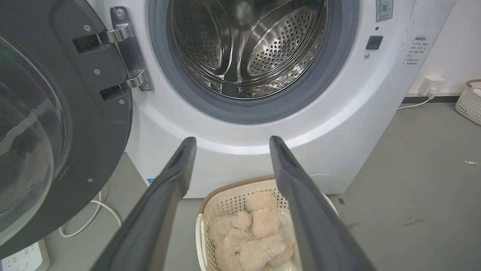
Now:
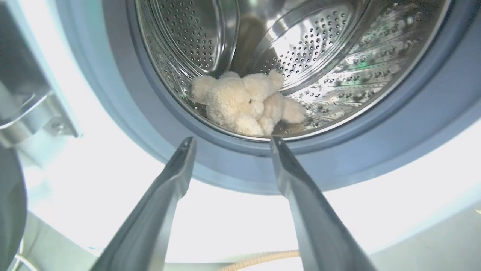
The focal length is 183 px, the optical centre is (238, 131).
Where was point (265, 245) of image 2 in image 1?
[254, 168]
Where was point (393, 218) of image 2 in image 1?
[330, 134]
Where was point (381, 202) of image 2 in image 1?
[316, 122]
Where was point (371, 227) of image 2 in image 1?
[320, 145]
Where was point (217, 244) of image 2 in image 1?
[223, 171]
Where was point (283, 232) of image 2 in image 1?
[262, 153]
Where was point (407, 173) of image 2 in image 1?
[322, 98]
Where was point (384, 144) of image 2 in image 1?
[306, 84]
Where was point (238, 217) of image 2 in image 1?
[231, 144]
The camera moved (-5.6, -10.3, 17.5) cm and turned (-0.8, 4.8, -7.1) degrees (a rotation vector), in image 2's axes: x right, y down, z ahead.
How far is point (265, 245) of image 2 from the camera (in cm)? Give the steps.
In image 1: (254, 168)
Lens distortion: small
Corrected for the turn = (254, 168) rotated by (0.8, -4.8, 7.1) degrees = (234, 166)
Shift in y = 166 - 245 = -79 px
Pixels from centre = 166 - 131 = 35 px
Depth = (focal length * move down - pixels from centre * move ahead) / shift = (183 * (-10.3) - 35 * 17.5) / (-79) = (-1884.9 - 612.5) / (-79) = -2497.4 / (-79) = 31.6 cm
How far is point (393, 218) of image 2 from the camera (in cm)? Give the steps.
In image 1: (330, 134)
Lens distortion: too large to triangulate
Depth: about 25.9 cm
